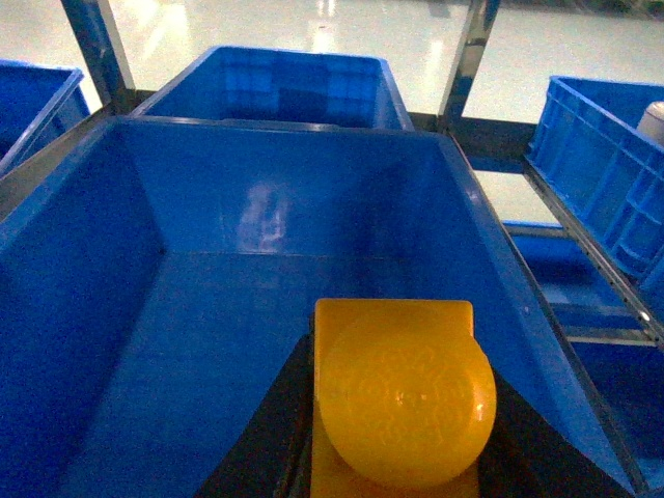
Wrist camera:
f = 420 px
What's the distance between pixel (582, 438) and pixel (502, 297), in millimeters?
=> 98 millimeters
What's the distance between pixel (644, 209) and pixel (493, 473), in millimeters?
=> 613 millimeters
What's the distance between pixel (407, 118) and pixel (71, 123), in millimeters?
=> 740 millimeters
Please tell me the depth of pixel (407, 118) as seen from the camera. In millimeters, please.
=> 555 millimeters
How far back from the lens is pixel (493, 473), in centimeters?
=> 7.2 centimeters
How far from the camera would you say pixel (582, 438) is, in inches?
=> 7.8 inches
